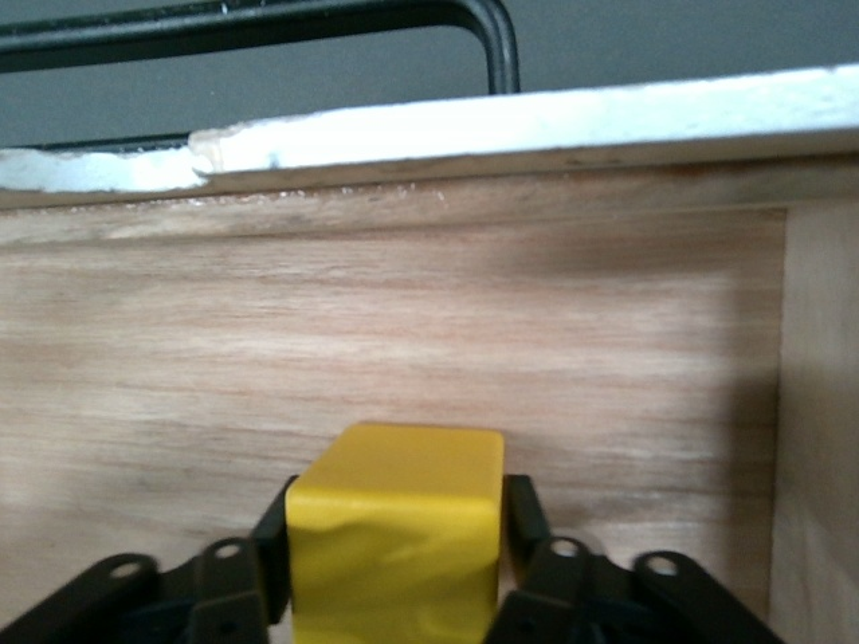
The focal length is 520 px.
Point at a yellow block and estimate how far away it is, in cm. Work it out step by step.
Location: (395, 513)
Endpoints: (289, 533), (499, 533)
Apparent span = 499 - 289 = 210 px
Physical span ~ 5.0 cm
Distance from the camera = focal length * physical span / apparent span = 520 * 5.0 / 210 = 12.4 cm
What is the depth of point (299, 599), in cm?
12.5
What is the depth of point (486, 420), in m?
0.171
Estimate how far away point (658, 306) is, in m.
0.158
